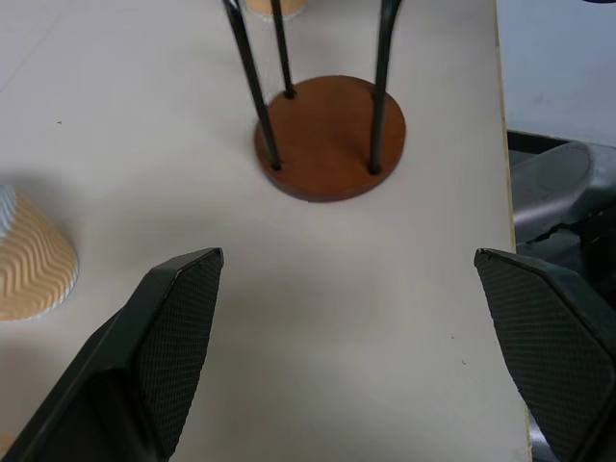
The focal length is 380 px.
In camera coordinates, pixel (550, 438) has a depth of 7.2 centimeters.
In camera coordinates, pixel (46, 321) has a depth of 22.4 centimeters.
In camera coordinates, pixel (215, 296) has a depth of 10.0 centimeters.
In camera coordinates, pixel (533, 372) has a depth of 7.8 centimeters.
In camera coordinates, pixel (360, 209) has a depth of 25.0 centimeters.
